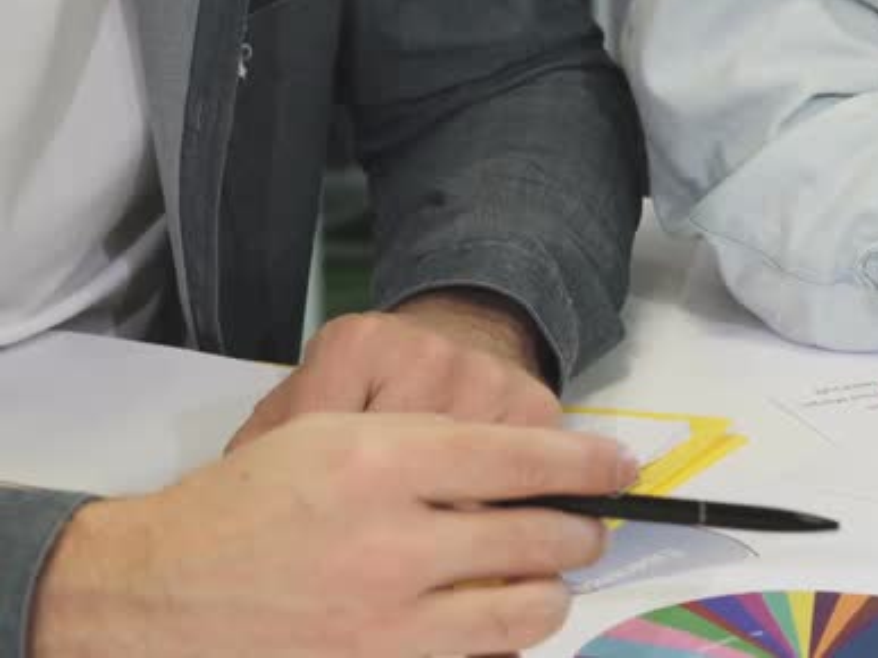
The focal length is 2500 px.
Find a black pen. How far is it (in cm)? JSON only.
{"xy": [684, 513], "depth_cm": 83.4}
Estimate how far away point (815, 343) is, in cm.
110.6
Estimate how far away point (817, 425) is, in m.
1.016
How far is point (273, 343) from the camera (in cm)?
128.5
